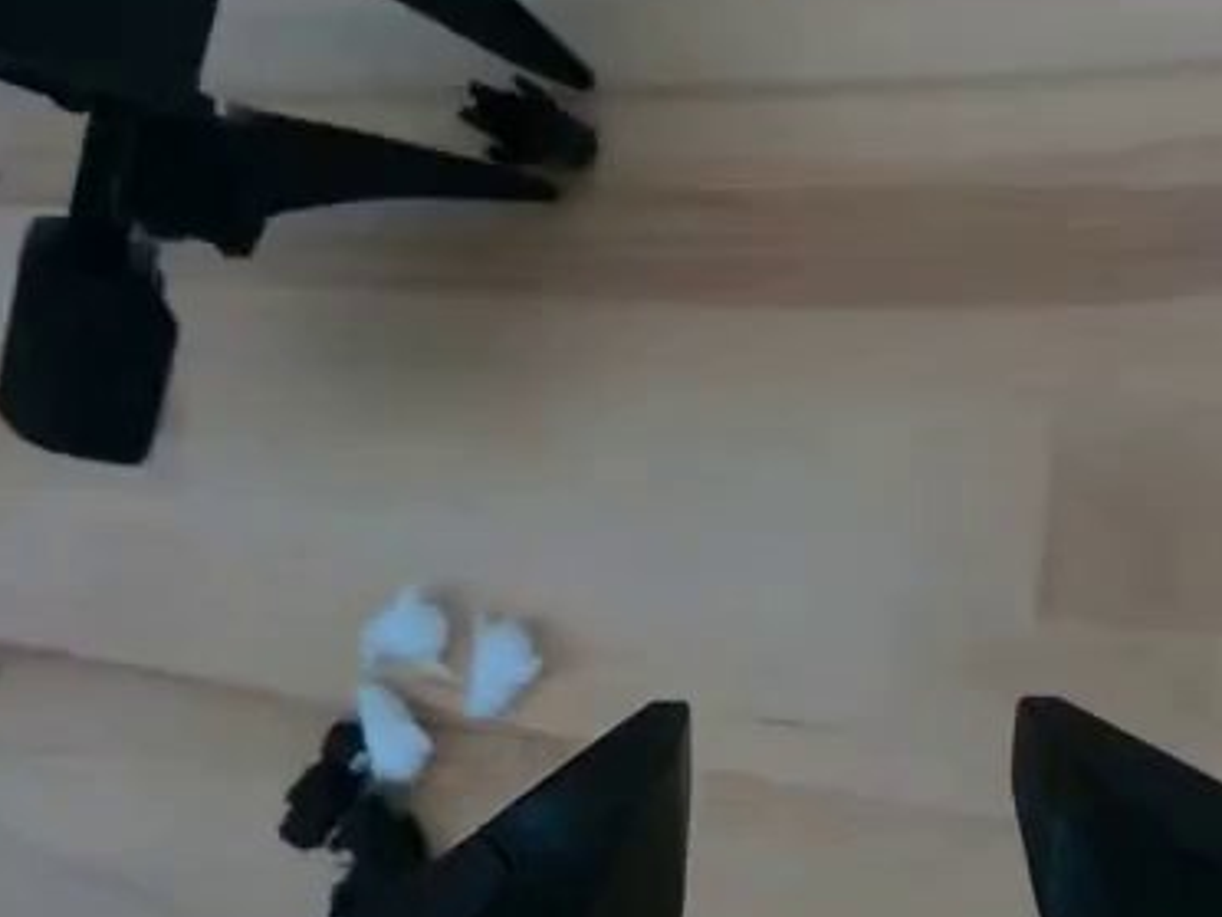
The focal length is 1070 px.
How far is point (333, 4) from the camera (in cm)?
28.2
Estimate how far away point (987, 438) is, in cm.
23.3
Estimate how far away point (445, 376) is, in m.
0.28
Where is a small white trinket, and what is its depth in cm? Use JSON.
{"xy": [507, 662], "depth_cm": 26.4}
